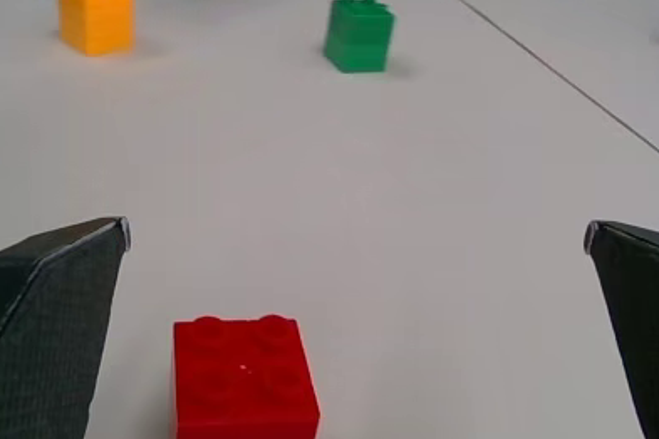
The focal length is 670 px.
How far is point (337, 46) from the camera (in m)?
0.406
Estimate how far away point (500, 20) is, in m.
0.559
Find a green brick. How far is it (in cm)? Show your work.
Position in the image: (363, 22)
Edge pixels: (329, 29), (389, 38)
Apparent span = √((389 − 329)² + (38 − 29)²) = 61 px
Actual span ≈ 3.7 cm
Depth = focal length × actual span ÷ apparent span = 670 × 3.7 ÷ 61 = 40.6 cm
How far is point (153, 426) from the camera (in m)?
0.176
